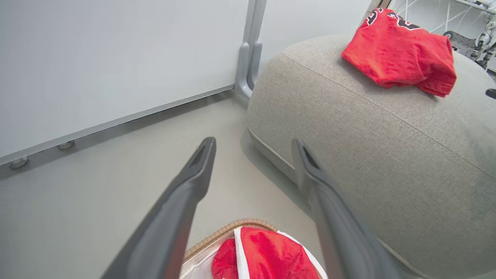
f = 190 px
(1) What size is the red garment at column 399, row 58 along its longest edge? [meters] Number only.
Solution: 0.178
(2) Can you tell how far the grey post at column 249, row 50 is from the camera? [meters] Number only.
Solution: 0.681
